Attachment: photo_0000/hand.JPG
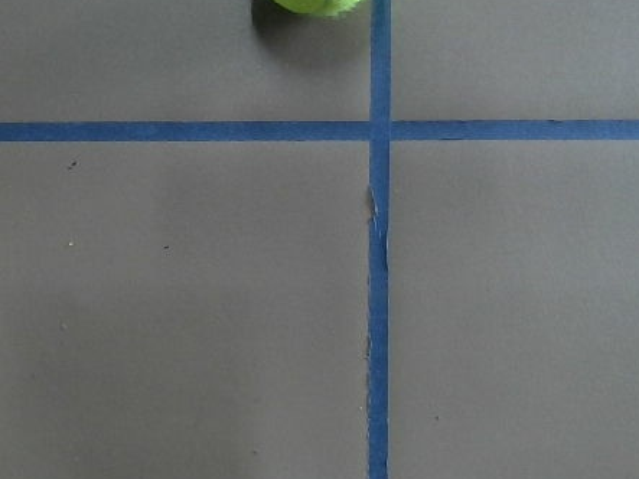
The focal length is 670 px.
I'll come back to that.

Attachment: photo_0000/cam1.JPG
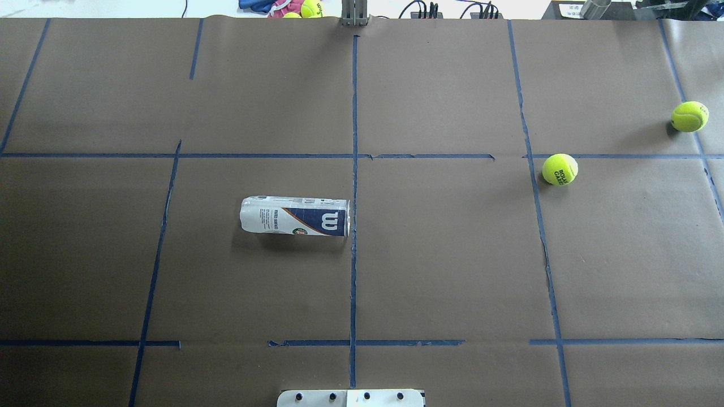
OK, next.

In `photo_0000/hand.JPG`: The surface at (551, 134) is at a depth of 34.9 centimetres.
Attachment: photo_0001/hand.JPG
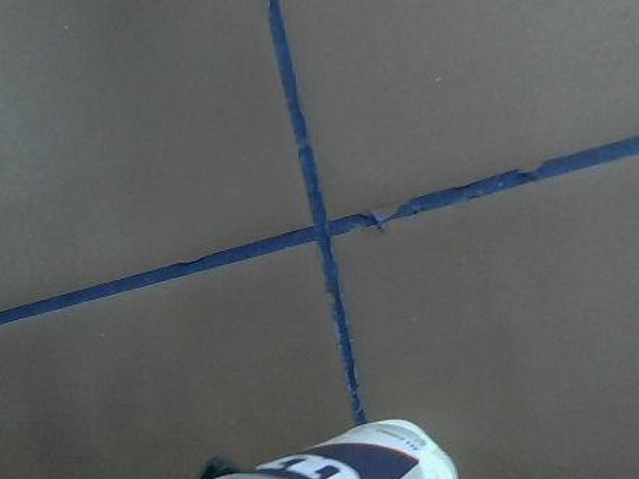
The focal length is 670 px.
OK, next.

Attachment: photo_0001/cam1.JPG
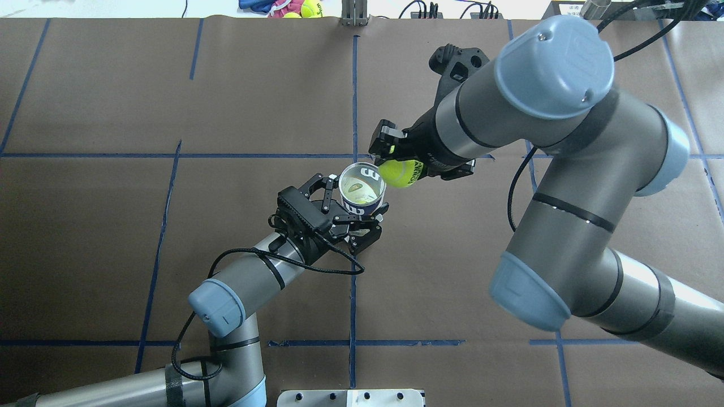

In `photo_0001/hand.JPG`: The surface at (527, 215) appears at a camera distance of 39.9 centimetres.
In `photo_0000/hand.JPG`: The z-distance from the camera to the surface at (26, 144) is 34.7 centimetres.
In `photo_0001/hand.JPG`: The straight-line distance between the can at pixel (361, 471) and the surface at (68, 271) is 32.3 centimetres.
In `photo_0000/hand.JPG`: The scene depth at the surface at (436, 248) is 34.6 centimetres.
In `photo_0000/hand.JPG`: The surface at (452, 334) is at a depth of 34.3 centimetres.
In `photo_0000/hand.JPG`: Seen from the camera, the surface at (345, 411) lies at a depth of 34.0 centimetres.
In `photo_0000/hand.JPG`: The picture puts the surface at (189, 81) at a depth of 35.0 centimetres.
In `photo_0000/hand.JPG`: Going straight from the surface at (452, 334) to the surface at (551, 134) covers 11.4 centimetres.
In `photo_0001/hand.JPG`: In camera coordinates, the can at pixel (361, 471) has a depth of 26.3 centimetres.
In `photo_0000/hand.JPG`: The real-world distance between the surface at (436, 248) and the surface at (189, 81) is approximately 15.4 centimetres.
